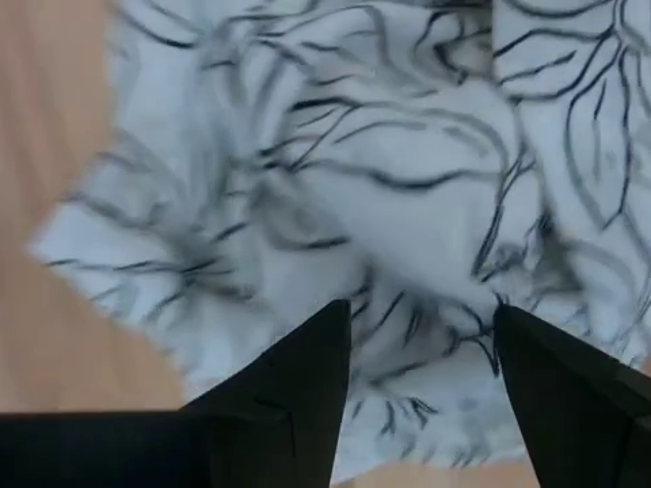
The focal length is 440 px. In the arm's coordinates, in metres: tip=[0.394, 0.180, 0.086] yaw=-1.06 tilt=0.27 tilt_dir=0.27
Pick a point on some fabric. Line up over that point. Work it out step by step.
Fabric: at (421, 157)
Spot straight below the gripper: (425, 318)
Error right in the picture ≈ -0.001 m
Error up in the picture ≈ 0.041 m
Picture right, in the arm's axes = (cos(yaw), sin(yaw)) = (cos(-1.06), sin(-1.06)) = (0.489, -0.872)
Picture up, in the arm's axes = (-sin(yaw), cos(yaw)) = (0.872, 0.489)
Move = error right × picture right + error up × picture up = -0.001 × (0.489, -0.872) + 0.041 × (0.872, 0.489) = (0.035, 0.021) m
New position = tip + move = (0.394, 0.180) + (0.035, 0.021) = (0.429, 0.201) m
Length of the move = √(0.035² + 0.021²) = 0.041 m
Already lined up (within 0.02 m)? 0.041 ≥ 0.02, so no
